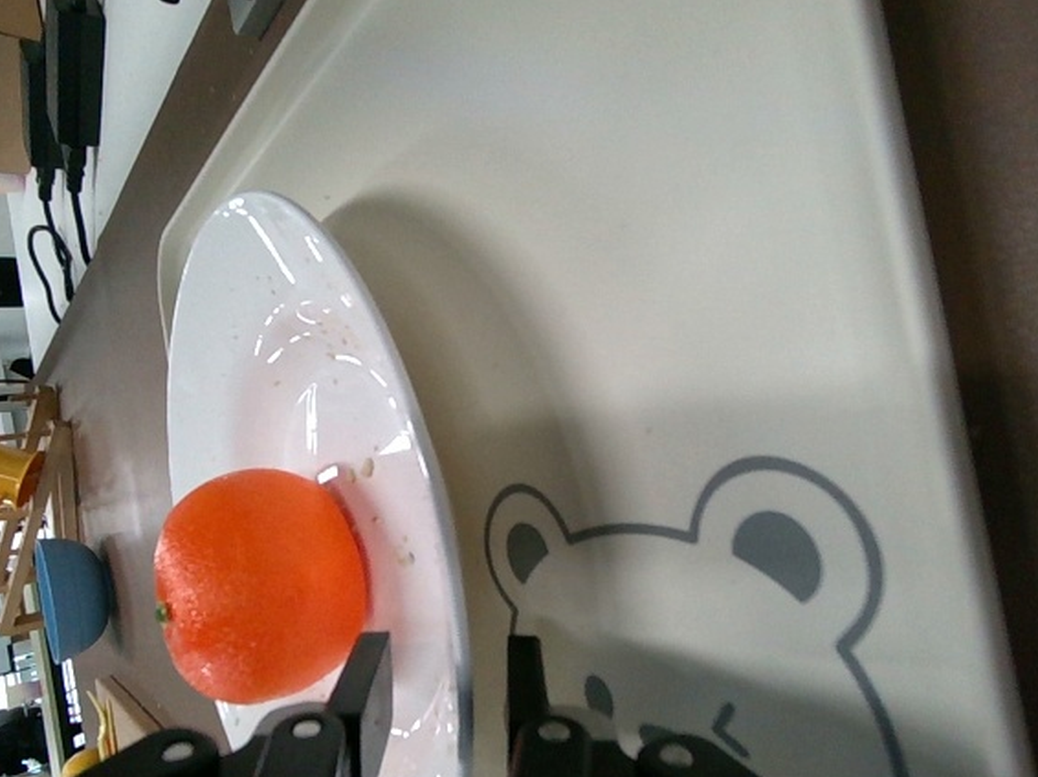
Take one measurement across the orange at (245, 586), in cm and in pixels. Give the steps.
Physical size ≈ 6.2 cm
Opposite edges: (158, 606), (362, 561)
Size in the image = √((362 - 158)² + (606 - 561)²) = 209 px
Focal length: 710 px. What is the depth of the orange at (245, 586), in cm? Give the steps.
Depth = focal length × physical size / size in the image = 710 × 6.2 / 209 = 21.1 cm
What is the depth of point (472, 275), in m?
0.189
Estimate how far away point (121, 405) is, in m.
0.583
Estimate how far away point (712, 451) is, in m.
0.135
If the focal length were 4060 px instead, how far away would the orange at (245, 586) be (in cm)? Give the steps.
Depth = focal length × physical size / size in the image = 4060 × 6.2 / 209 = 120.4 cm
